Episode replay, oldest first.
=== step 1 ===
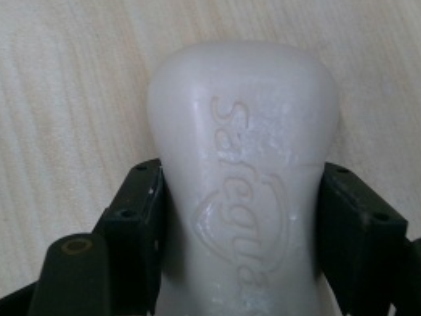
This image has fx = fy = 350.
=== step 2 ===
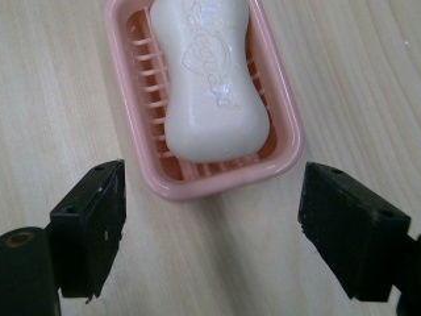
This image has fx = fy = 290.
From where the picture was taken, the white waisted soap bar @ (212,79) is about 13.2 cm away.
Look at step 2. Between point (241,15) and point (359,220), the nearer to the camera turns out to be point (359,220).
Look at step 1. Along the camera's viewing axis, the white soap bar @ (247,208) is 7.1 cm out.
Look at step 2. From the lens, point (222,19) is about 13.5 cm away.
